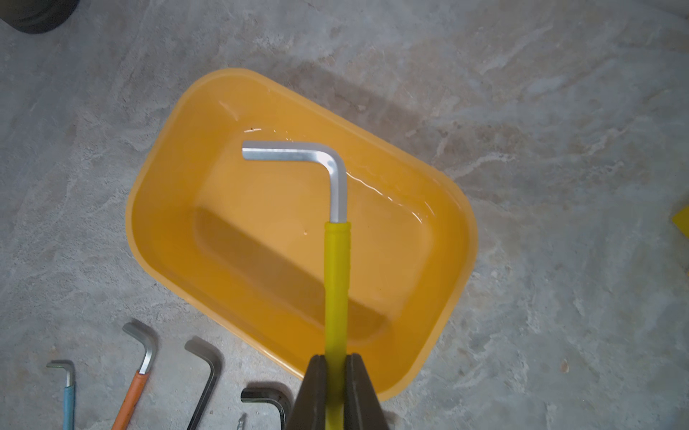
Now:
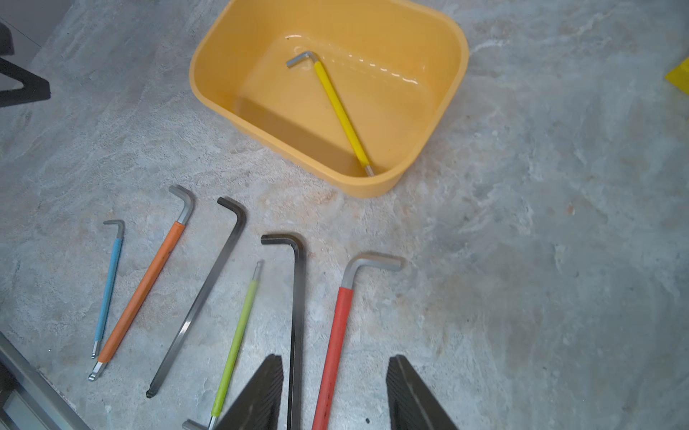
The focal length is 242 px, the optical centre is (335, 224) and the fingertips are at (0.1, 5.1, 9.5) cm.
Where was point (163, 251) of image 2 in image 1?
[128, 404]
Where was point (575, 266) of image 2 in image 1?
[564, 426]
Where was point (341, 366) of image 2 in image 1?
out of view
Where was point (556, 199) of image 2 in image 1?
[552, 354]
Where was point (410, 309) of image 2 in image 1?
out of view
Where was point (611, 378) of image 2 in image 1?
out of view
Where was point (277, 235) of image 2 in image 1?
[259, 391]
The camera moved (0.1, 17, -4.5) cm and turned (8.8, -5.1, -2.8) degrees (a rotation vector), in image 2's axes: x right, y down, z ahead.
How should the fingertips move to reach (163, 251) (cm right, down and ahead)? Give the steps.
In image 1: (128, 404)
Lens distortion: small
Without the rotation = (128, 404) rotated by (-8.8, 5.1, 2.8) degrees = (130, 441)
Shift in y = 441 - 251 = 190 px
Pixels from centre = 441 - 224 = 217 px
Depth = (focal length * move down - pixels from centre * move ahead) / shift = (242 * 17 - 217 * (-4.5)) / 190 = (4114 - (-976.5)) / 190 = 5090.5 / 190 = 26.8 cm
Right of the camera: about -19.1 cm
Down from the camera: about 2.7 cm
Offset = (right, down, depth) - fingertips = (-19.1, 2.7, 26.8) - (0.1, 5.1, 9.5) = (-19.2, -2.4, 17.3) cm
Would closing now pinch that exact spot? no
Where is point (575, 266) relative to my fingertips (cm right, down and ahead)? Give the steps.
In image 1: (564, 426)
Lens distortion: small
Without the rotation = (564, 426) rotated by (-8.8, 5.1, 2.8) degrees = (642, 543)
Shift in y = 543 - 266 = 277 px
Pixels from centre = 543 - 224 = 319 px
Depth = (focal length * move down - pixels from centre * move ahead) / shift = (242 * 17 - 319 * (-4.5)) / 277 = (4114 - (-1435.5)) / 277 = 5549.5 / 277 = 20.0 cm
Right of the camera: about 19.9 cm
Down from the camera: about 3.2 cm
Offset = (right, down, depth) - fingertips = (19.9, 3.2, 20.0) - (0.1, 5.1, 9.5) = (19.8, -1.9, 10.5) cm
Would closing now pinch that exact spot? no
